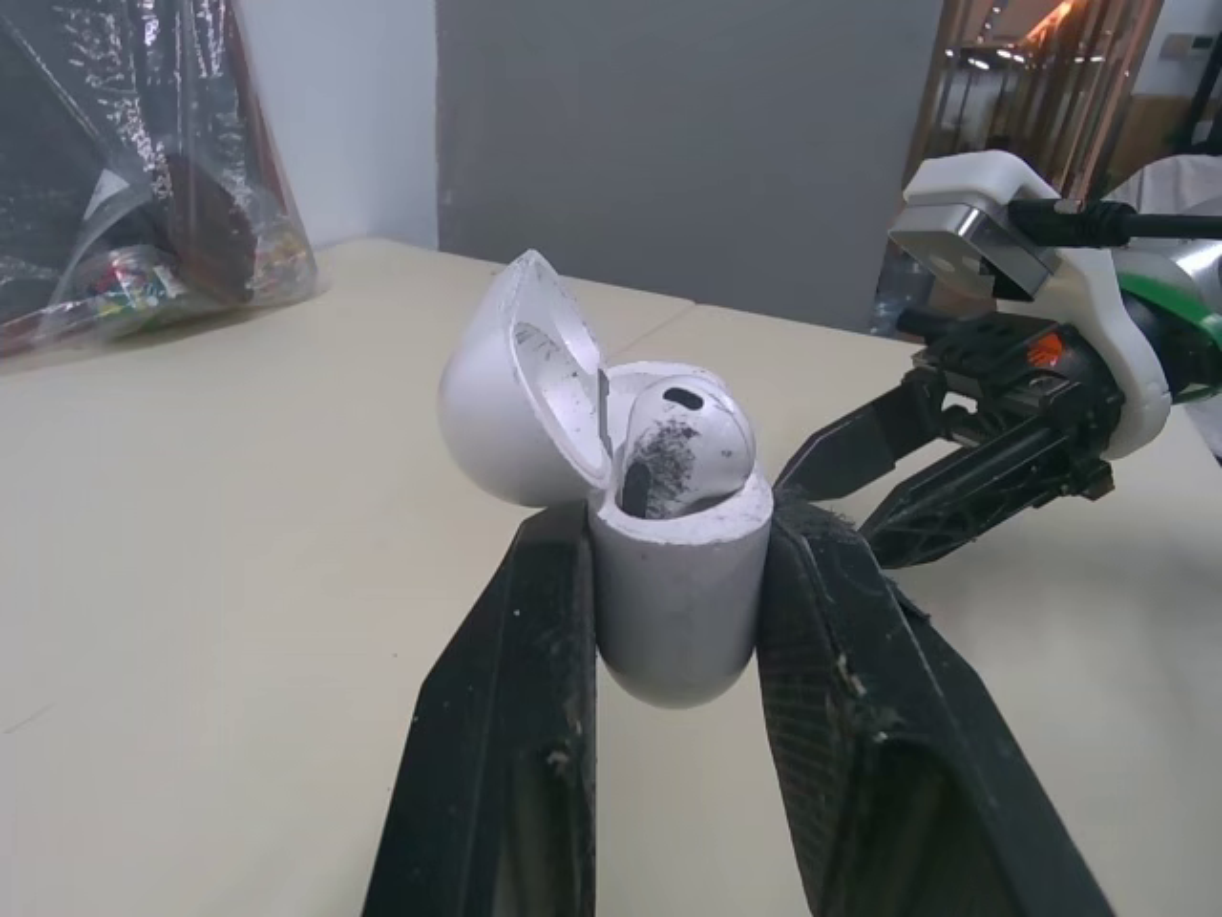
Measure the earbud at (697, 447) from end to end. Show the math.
True span ≈ 1.4 cm
Endpoints: (623, 447), (755, 447)
Span in pixels = 755 - 623 = 132 px
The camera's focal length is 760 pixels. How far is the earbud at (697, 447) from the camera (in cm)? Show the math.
Distance = focal length * true span / span in pixels = 760 * 1.4 / 132 = 8.1 cm
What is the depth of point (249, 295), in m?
0.542
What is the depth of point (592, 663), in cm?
6.8
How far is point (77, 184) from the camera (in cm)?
45.2
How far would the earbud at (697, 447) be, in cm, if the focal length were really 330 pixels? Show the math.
Distance = focal length * true span / span in pixels = 330 * 1.4 / 132 = 3.5 cm
